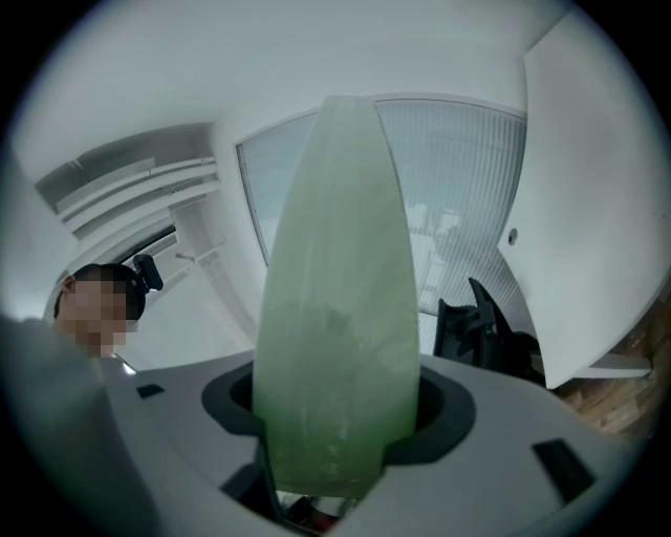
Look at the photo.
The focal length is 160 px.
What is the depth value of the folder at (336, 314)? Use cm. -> 7.1 cm
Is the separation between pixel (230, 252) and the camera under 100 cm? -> no
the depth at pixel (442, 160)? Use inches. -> 19.2 in
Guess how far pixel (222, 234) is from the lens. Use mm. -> 1604 mm
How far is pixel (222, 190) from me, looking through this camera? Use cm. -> 120.2 cm
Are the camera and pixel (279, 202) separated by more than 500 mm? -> yes
